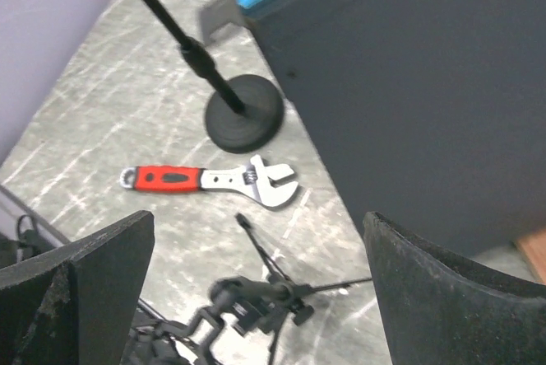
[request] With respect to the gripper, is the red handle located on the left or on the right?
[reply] Left, judging by the image.
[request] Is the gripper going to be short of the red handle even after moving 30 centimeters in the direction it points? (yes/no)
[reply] no
